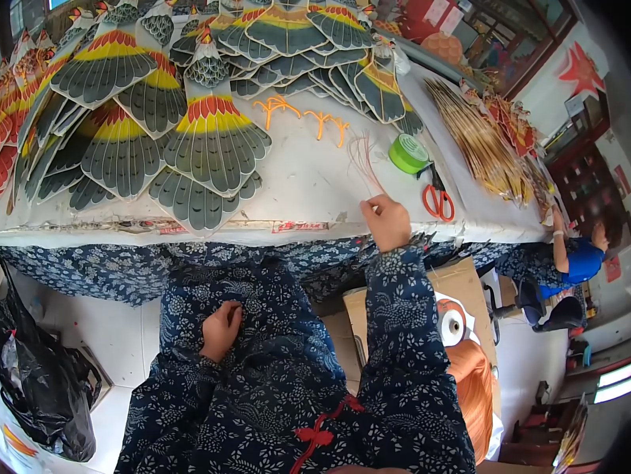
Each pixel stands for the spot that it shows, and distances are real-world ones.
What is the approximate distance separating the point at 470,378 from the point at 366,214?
742 millimetres

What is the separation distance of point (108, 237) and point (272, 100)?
49.3cm

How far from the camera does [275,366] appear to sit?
1.450 feet

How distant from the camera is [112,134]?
1.028 ft

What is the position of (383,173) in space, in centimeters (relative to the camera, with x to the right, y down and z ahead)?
(16.7, -15.6, 56.9)

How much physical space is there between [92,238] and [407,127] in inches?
35.42

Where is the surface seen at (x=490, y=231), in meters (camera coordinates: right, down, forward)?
(0.621, -0.021, 0.701)

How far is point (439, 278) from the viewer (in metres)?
0.816

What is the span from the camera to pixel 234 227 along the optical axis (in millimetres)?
401

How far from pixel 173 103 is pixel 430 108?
1.039 meters

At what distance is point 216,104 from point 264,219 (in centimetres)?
25.4

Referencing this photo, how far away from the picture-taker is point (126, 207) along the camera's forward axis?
333 millimetres

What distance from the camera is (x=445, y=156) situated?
72.9 centimetres

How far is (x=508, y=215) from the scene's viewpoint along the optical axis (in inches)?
31.31

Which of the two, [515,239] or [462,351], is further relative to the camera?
[515,239]

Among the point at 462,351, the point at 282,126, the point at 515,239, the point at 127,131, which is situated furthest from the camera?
the point at 515,239

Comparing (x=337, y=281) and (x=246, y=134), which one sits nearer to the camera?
(x=246, y=134)

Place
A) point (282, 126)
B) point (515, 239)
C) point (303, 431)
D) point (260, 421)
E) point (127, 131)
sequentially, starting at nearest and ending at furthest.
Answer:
point (303, 431) → point (260, 421) → point (127, 131) → point (282, 126) → point (515, 239)

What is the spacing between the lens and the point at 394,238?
37.4 cm

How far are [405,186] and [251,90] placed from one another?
0.466m

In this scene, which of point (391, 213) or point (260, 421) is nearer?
point (260, 421)

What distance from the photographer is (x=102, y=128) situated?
30.7cm

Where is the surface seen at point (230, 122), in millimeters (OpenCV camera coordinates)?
(-161, -224, 417)
